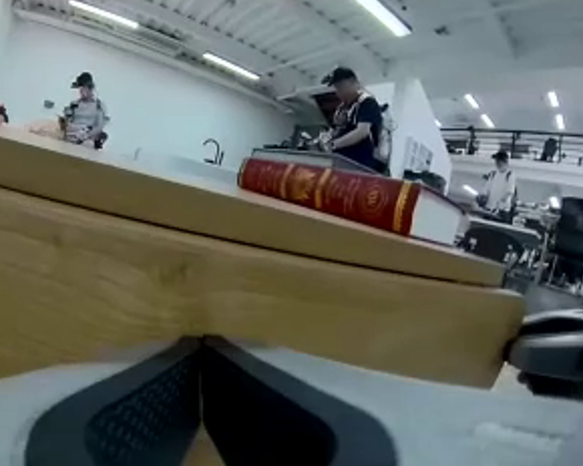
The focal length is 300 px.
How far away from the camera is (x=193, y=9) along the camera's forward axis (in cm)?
378.1

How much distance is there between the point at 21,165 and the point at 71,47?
5.96m

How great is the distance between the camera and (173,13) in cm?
384.7

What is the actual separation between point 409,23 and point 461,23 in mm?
644

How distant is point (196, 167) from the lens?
90.45 inches

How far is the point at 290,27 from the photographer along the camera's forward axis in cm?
403.7

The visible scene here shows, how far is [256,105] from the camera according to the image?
550.9cm

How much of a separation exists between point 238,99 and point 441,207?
18.534 ft

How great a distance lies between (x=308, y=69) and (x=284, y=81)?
1.697ft

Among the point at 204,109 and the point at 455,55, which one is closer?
the point at 455,55

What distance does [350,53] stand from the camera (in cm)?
428.7

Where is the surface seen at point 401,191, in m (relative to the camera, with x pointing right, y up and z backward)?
(0.101, 0.036, -0.282)

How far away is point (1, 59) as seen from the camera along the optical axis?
300.3cm

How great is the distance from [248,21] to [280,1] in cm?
111.3

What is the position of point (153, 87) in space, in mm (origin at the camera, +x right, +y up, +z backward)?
(-2320, 2557, -4511)

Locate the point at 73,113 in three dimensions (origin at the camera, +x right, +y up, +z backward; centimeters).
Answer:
(-222.7, 123.1, -244.4)

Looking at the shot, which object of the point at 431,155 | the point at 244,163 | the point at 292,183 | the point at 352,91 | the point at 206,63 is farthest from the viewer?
the point at 431,155

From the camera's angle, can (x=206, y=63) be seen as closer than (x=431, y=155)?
Yes

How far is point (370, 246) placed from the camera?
147 mm

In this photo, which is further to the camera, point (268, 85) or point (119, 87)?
point (268, 85)

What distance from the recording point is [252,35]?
4450mm

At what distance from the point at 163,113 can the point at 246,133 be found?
162.9 centimetres

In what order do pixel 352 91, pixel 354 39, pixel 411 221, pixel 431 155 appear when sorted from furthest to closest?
pixel 431 155
pixel 354 39
pixel 352 91
pixel 411 221
